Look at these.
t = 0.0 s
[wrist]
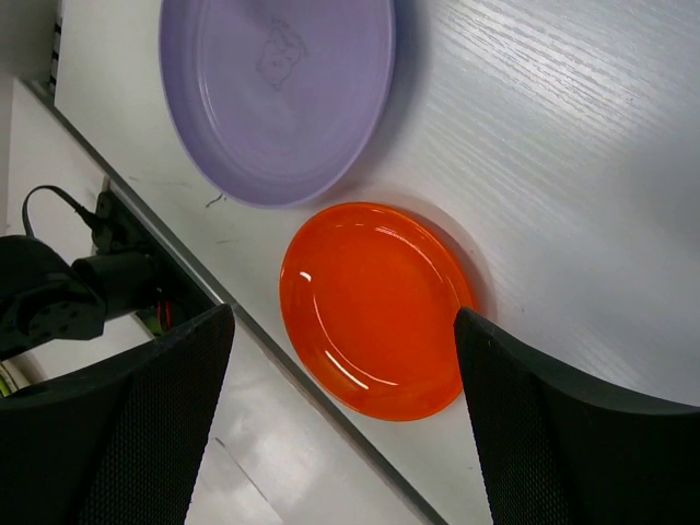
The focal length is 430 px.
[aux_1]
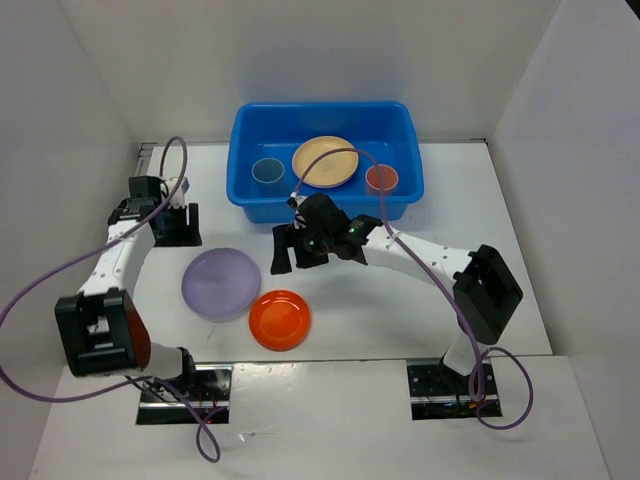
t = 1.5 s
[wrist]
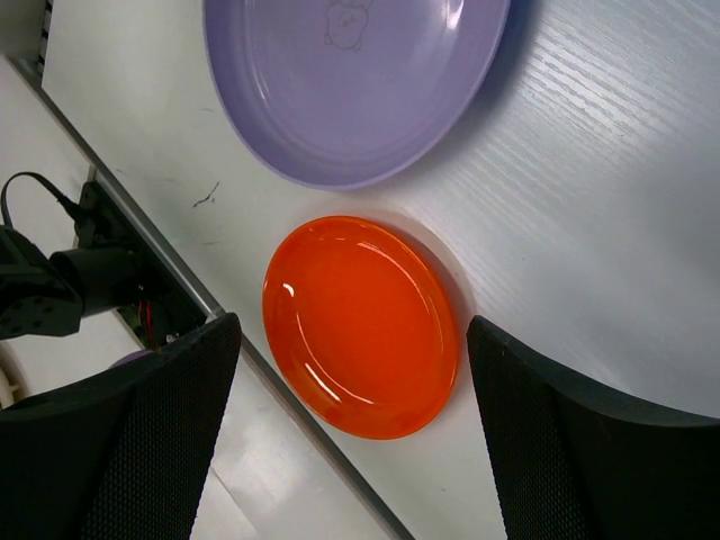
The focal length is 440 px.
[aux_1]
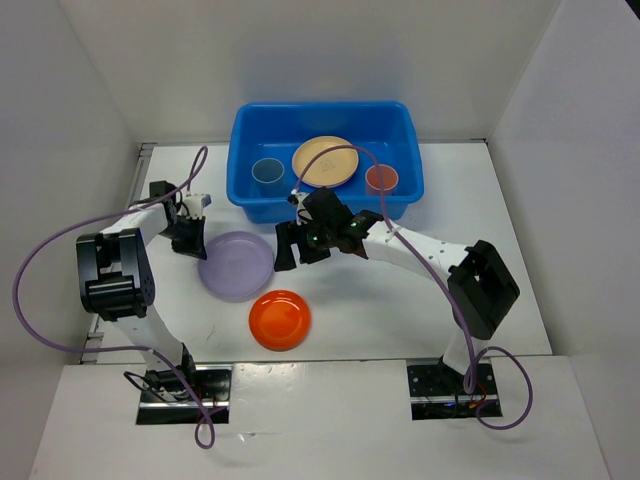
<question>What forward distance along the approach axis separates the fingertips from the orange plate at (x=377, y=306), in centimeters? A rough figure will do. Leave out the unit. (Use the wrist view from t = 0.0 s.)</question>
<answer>8</answer>
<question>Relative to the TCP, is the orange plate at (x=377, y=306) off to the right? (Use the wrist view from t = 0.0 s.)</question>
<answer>yes</answer>
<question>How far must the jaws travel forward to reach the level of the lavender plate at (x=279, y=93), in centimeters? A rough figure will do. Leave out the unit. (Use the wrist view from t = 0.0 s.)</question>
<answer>20</answer>
